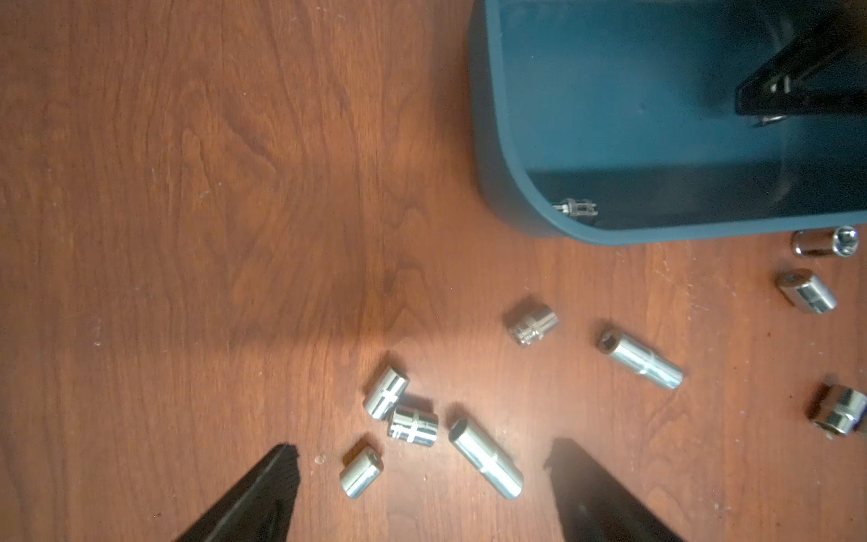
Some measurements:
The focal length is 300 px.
The forward offset of the shallow teal-blue plastic storage box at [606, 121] from the gripper's fingertips along the tool axis is 0.15m.
The forward offset of the silver socket at [618, 345] from the gripper's fingertips along the tool axis is 0.08m.
Seen from the wrist camera, the shallow teal-blue plastic storage box sits off the gripper axis vertically, at 0.08m up.
Seen from the wrist camera, the silver socket at [618, 345] is offset from the fingertips by 0.11m to the right.
Measured left/right from the fingertips, the shallow teal-blue plastic storage box sits 0.11m to the right.
